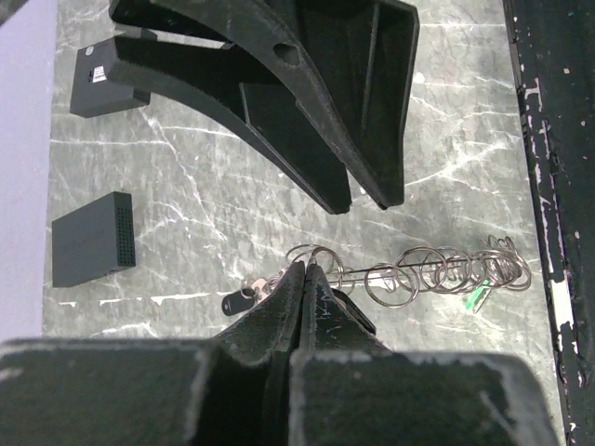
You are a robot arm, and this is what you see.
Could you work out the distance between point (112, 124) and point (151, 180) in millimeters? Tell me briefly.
About 138 millimeters.
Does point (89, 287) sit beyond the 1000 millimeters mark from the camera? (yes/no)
no
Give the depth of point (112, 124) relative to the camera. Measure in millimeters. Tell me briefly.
Looks like 603 millimeters.
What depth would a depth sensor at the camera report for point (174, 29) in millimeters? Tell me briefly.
The camera is 155 millimeters from point (174, 29).
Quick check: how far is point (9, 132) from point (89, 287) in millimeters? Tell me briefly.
I get 294 millimeters.
